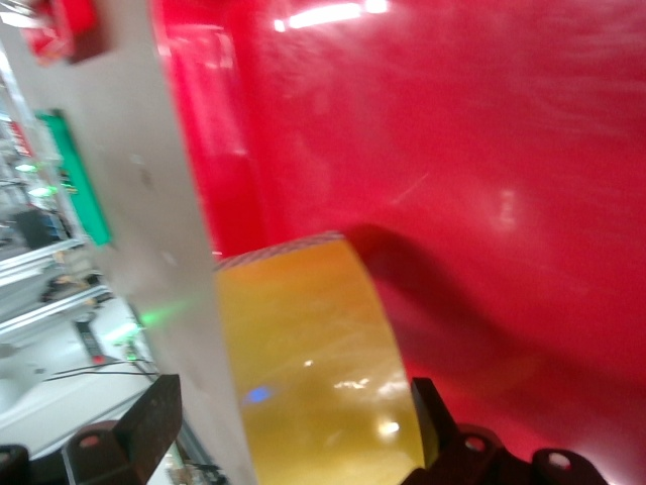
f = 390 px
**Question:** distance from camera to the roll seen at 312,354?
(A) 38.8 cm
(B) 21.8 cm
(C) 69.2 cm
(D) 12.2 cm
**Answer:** D

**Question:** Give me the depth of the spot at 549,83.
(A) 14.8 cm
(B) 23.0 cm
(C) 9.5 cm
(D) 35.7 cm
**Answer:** C

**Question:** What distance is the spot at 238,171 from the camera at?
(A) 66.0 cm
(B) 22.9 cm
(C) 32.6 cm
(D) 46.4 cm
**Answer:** B

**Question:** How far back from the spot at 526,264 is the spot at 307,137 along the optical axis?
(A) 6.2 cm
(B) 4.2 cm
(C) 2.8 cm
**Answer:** A

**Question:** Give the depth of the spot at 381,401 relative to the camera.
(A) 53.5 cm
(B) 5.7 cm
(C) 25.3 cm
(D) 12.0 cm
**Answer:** D

